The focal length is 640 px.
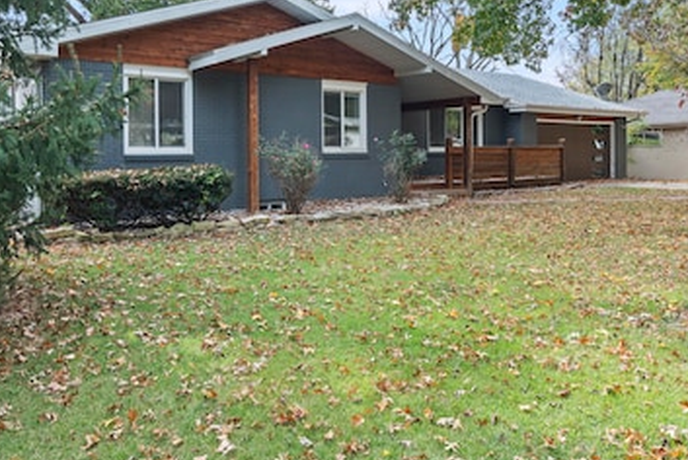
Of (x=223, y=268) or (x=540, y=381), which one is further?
(x=223, y=268)

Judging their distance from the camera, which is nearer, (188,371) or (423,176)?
(188,371)

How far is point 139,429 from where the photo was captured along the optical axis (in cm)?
397

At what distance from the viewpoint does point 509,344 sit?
5.19 metres

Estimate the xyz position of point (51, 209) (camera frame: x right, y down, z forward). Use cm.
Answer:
(-243, -18, 536)

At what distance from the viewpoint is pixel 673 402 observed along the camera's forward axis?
4095 millimetres

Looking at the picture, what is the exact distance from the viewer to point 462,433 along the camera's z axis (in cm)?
382

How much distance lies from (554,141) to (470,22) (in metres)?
11.8

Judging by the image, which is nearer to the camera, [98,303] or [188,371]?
[188,371]

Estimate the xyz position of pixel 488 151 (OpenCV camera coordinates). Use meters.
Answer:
(4.11, -2.28, 18.09)

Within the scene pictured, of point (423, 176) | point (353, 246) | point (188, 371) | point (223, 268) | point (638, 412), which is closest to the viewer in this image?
point (638, 412)

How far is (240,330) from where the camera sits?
558 cm

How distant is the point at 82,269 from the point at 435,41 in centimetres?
3241

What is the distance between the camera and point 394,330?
5.56 meters

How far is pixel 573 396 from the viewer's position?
4221mm

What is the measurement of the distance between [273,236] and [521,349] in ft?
18.5

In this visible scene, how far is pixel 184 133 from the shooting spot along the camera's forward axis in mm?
12028

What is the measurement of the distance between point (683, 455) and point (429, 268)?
4.44 meters

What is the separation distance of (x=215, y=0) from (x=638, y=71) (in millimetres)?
29380

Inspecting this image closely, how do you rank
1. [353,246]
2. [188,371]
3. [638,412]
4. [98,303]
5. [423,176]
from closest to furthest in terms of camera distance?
[638,412]
[188,371]
[98,303]
[353,246]
[423,176]

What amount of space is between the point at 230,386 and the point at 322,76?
33.4ft

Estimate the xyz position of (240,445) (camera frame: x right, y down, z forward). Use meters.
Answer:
(-0.58, 1.19, 3.76)

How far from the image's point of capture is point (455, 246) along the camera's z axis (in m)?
9.19
